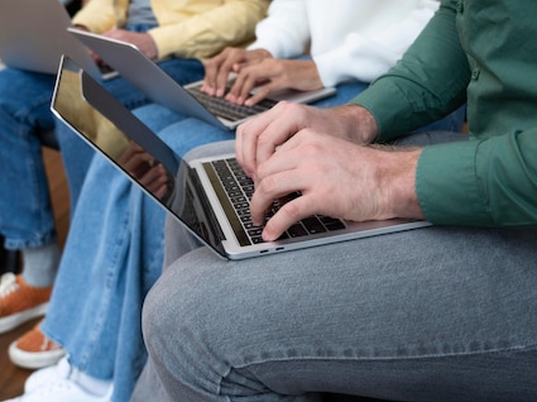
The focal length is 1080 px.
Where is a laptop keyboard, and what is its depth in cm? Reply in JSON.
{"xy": [244, 216], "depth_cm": 120.1}
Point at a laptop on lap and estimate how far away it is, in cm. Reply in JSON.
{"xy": [193, 180], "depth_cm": 129.1}
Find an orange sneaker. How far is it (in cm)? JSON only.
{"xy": [5, 307], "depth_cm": 182.1}
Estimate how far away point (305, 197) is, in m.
1.124
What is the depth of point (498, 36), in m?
1.167
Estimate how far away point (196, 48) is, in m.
1.889
